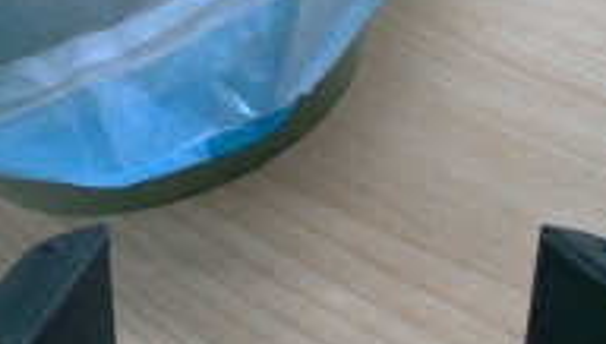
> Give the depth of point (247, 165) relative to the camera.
roughly 222 mm
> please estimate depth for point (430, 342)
roughly 164 mm
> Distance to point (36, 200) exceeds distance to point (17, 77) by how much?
roughly 48 mm
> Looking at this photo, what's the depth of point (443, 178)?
roughly 205 mm
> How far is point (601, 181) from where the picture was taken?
roughly 194 mm
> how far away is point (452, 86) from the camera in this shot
roughly 237 mm
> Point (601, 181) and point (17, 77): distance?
roughly 159 mm
